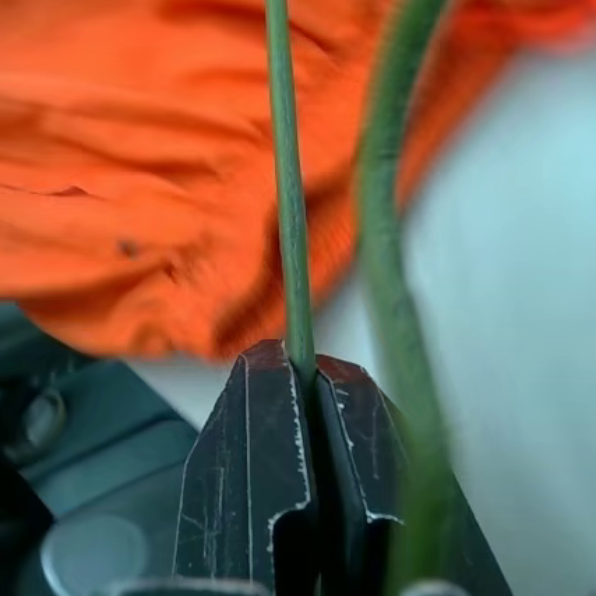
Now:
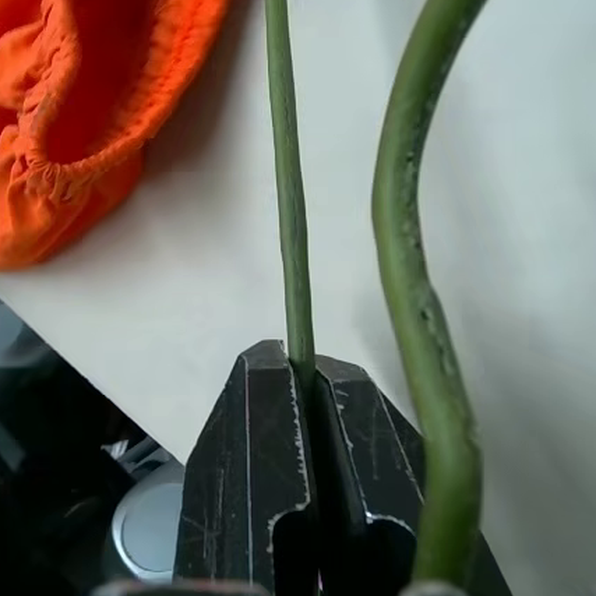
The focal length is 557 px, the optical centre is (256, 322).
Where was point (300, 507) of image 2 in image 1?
on the gripper
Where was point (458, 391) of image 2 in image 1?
on the gripper
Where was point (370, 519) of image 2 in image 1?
on the gripper
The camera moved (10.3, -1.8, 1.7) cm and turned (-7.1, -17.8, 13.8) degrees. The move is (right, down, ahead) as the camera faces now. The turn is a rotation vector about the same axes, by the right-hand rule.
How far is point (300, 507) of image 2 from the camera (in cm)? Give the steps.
Match in image 1: it moves with the camera, so can't triangulate
Depth ≈ 5.8 cm
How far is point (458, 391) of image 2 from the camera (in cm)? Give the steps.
Match in image 1: it moves with the camera, so can't triangulate
Depth ≈ 5.4 cm
